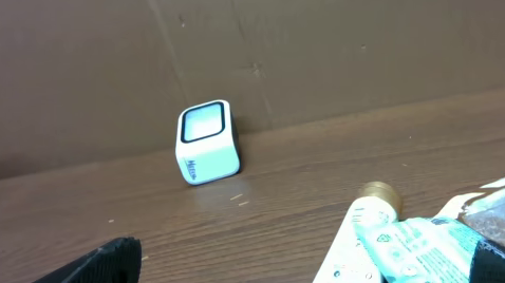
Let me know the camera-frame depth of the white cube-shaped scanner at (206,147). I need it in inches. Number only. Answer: 20.3
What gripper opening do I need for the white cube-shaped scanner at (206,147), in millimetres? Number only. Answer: 96
